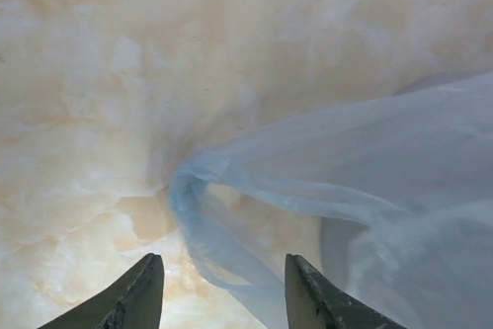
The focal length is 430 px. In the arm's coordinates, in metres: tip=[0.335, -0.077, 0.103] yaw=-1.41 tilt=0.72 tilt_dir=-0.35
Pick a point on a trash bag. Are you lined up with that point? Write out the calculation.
Trash bag: pixel (461, 178)
Where the gripper would land, going straight down: (158, 207)
Gap right in the picture: about 0.193 m
Gap up in the picture: about 0.006 m
Picture right, in the arm's axes = (cos(yaw), sin(yaw)) = (cos(-1.41), sin(-1.41)) = (0.160, -0.987)
Picture up, in the arm's axes = (-sin(yaw), cos(yaw)) = (0.987, 0.160)
Move = gap right * picture right + gap up * picture up = 0.193 * (0.160, -0.987) + 0.006 * (0.987, 0.160) = (0.037, -0.190) m
Goal = tip + move = (0.335, -0.077) + (0.037, -0.190) = (0.372, -0.267) m
Length of the move = sqrt(0.037^2 + (-0.190)^2) = 0.194 m
Lined up (within 0.02 m)? 0.194 >= 0.02, so no
